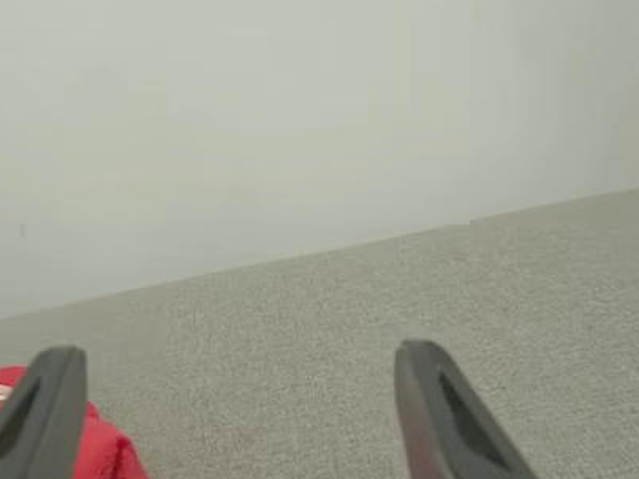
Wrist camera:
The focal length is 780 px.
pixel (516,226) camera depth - 458 millimetres.
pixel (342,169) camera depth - 636 millimetres.
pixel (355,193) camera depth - 645 millimetres.
